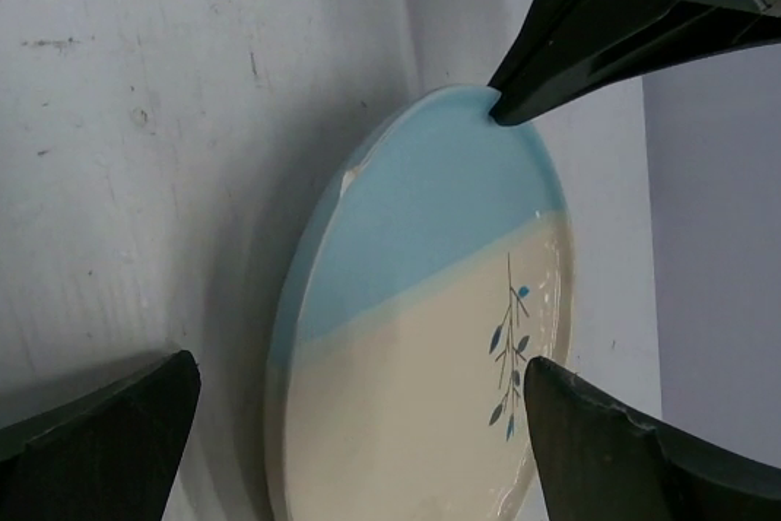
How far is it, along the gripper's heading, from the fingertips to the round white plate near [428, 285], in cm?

6.1 centimetres

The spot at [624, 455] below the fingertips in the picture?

yep

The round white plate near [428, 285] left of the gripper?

nope

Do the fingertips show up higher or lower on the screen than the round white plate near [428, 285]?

lower

